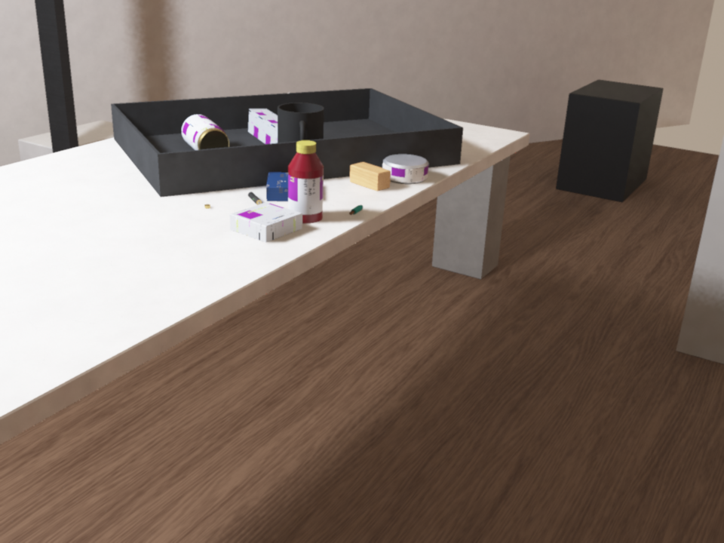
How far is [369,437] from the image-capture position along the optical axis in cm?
233.5

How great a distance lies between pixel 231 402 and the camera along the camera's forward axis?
247.1 centimetres

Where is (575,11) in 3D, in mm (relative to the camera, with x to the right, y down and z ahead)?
(1378, -1680, 5252)

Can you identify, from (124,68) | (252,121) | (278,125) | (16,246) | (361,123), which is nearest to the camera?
(16,246)

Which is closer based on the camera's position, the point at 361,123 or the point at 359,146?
the point at 359,146

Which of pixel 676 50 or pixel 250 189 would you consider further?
pixel 676 50

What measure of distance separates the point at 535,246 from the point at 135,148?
2.558 m

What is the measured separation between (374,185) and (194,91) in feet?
9.956

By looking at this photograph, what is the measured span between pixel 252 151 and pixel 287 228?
24.5 centimetres

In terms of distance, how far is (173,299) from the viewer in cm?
101.8

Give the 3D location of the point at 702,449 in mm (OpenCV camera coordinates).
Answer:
(981, 514, 2339)

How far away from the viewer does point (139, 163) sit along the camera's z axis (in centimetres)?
148.7

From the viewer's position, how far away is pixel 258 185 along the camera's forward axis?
1.445m

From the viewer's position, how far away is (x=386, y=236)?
3.793 meters

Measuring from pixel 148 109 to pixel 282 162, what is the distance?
42.2 centimetres

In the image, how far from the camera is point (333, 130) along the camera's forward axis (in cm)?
182.3

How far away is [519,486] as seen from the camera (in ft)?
7.081
